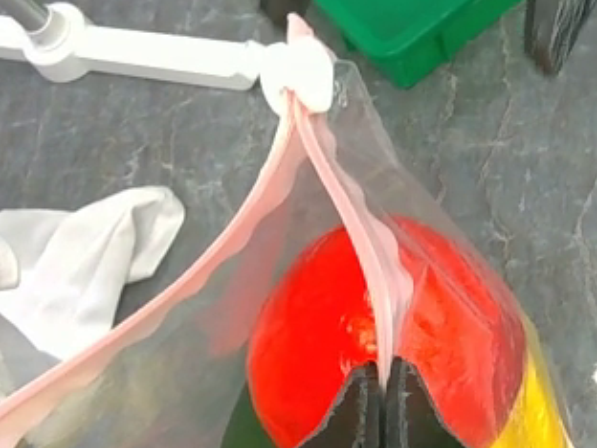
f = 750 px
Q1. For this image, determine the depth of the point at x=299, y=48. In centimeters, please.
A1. Depth: 15.6 cm.

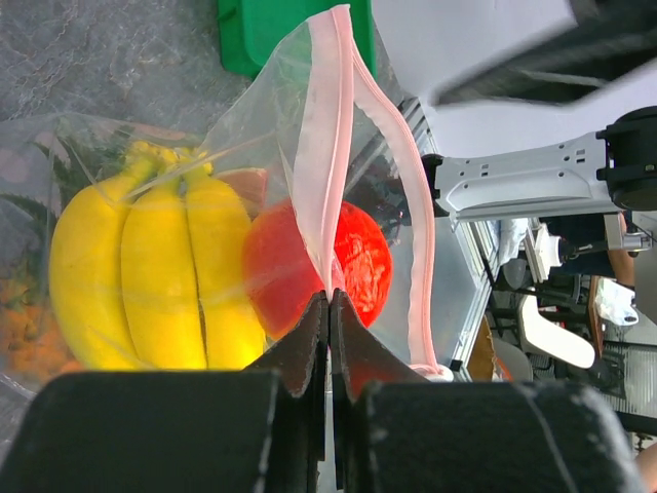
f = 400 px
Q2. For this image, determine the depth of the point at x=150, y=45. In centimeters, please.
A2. Depth: 39.3 cm.

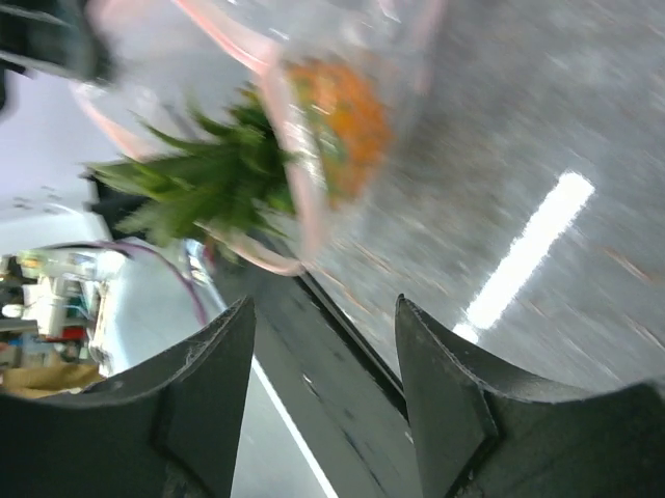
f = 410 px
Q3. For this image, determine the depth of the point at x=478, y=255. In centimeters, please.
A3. Depth: 27.9 cm.

